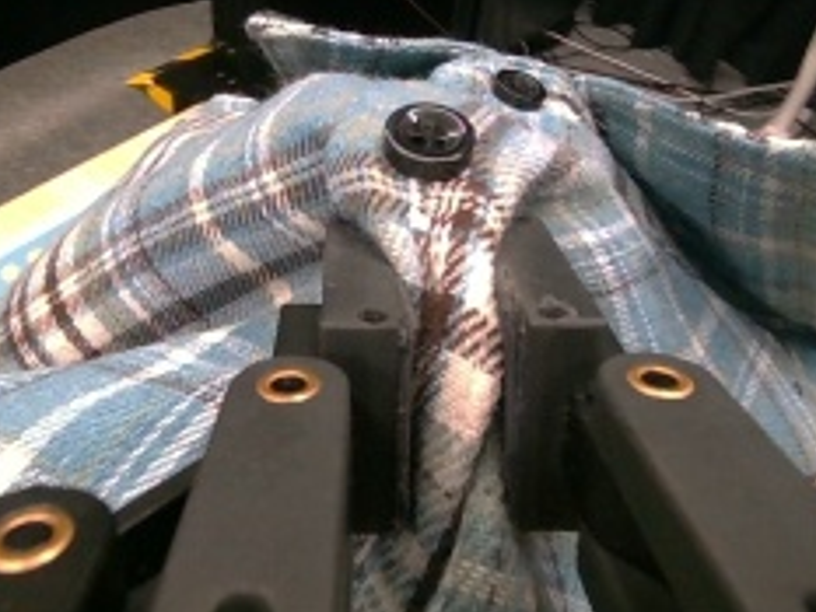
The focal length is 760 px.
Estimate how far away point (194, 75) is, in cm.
173.4
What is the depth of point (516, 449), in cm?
8.0
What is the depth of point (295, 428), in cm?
6.5
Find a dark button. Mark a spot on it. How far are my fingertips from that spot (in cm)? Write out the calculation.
Where the fingertips would meet: pixel (419, 250), depth ≈ 11.2 cm
Dark button: pixel (429, 131), depth ≈ 10.9 cm
Forward = object depth - fingertip depth = 10.9 - 11.2 = -0.3 cm
Right of the fingertips ≈ 0.1 cm
Down from the fingertips ≈ -1.7 cm
Straight-line distance = sqrt(forward^2 + right^2 + down^2) = sqrt((-0.3)^2 + 0.1^2 + (-1.7)^2) = 1.7 cm
